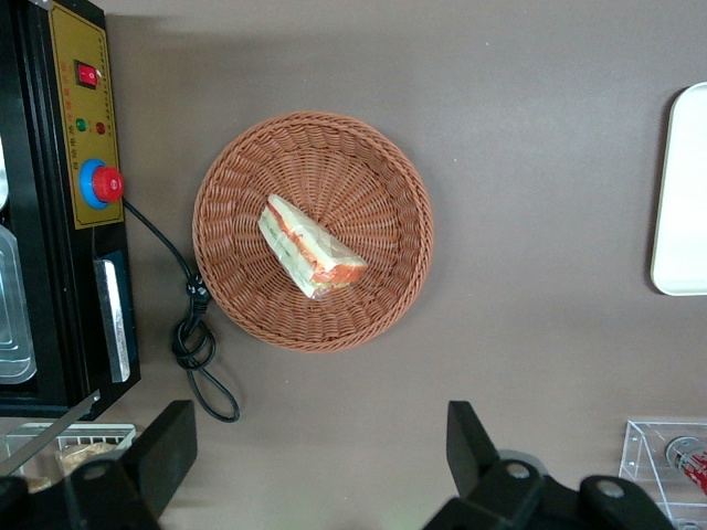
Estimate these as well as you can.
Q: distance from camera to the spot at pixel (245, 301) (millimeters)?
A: Close to 557 mm.
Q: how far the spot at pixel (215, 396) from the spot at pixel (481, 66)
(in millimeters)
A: Somewhere around 576 mm.
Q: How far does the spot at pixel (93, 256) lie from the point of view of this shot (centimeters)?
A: The spot at pixel (93, 256) sits about 49.1 cm away.
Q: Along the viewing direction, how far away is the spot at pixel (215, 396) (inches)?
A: Close to 24.8 in.
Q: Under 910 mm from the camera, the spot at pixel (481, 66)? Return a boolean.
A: True
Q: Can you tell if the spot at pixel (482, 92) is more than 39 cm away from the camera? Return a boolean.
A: True
